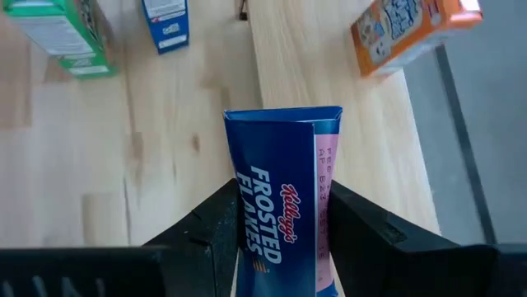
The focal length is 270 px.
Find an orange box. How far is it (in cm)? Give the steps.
Pixel: (403, 27)
Opposite edges: (354, 43), (481, 15)
Apparent size = √((481 - 354)² + (43 - 15)²) = 130 px
Physical size ≈ 12.9 cm
Depth = focal length · physical size / apparent size = 270 · 12.9 / 130 = 26.8 cm
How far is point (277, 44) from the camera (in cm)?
32.1
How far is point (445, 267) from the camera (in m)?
0.044
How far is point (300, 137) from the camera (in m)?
0.087
